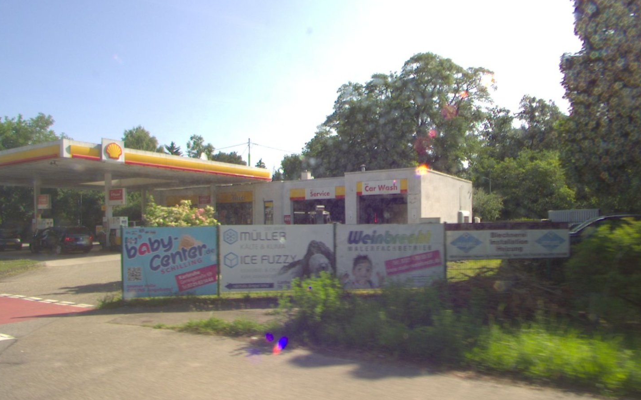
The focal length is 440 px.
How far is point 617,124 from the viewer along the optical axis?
434 inches

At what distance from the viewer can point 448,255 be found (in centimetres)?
957

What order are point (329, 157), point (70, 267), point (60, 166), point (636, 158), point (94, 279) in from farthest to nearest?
point (329, 157)
point (60, 166)
point (70, 267)
point (94, 279)
point (636, 158)

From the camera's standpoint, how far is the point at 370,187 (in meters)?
27.2

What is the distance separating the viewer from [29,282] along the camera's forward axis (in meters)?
13.9

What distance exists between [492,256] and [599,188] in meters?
4.99

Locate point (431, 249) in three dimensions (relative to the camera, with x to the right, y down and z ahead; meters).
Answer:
(2.48, 1.06, 9.59)

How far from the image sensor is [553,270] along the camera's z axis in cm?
983

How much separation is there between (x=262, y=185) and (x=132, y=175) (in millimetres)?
9087

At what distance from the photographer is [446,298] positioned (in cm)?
594

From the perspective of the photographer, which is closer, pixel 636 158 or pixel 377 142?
pixel 636 158

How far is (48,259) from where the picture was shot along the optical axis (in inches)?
892

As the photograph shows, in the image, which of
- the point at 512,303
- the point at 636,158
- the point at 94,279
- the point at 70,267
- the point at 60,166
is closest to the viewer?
the point at 512,303

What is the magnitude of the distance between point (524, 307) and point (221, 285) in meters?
5.98

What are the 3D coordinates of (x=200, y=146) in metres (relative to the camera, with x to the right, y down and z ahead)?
(-13.80, -5.87, 52.31)

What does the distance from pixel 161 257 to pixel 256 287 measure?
204 cm

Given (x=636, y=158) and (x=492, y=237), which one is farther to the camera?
(x=636, y=158)

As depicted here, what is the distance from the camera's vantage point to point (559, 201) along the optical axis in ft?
195

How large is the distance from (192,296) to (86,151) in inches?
671

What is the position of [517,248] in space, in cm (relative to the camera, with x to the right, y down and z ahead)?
(448, 106, 966)

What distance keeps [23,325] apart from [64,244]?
21259 mm

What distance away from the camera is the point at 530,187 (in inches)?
2329

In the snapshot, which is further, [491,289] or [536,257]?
[536,257]
